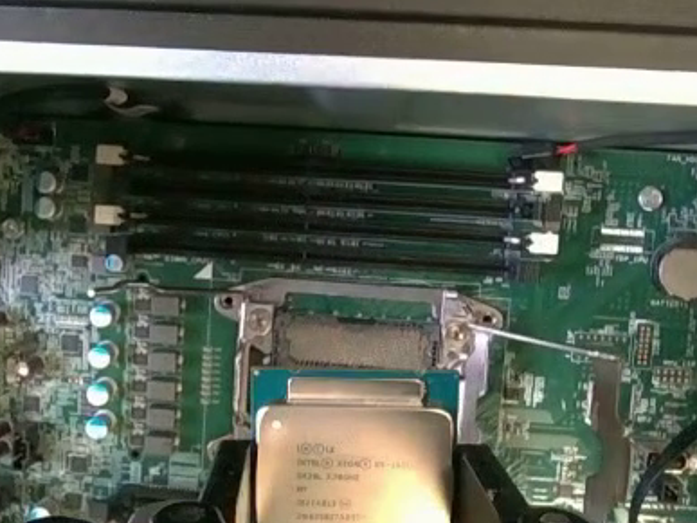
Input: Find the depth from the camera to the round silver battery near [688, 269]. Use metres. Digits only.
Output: 0.255
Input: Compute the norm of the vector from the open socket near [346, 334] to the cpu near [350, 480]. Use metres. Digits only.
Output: 0.117
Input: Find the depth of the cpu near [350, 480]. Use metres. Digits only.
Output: 0.140
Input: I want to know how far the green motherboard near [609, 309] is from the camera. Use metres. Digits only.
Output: 0.261
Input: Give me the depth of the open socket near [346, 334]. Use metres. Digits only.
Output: 0.256
